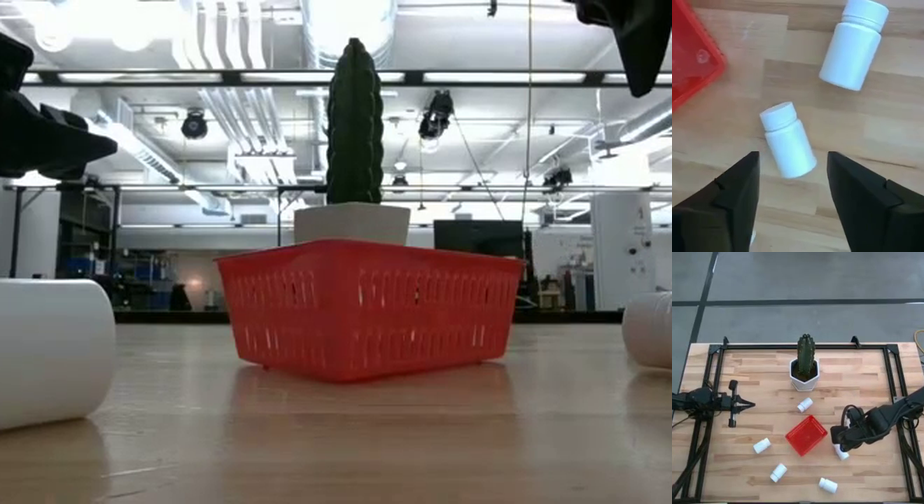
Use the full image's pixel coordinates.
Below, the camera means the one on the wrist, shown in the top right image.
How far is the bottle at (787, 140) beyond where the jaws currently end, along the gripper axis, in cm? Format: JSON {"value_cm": 10.5}
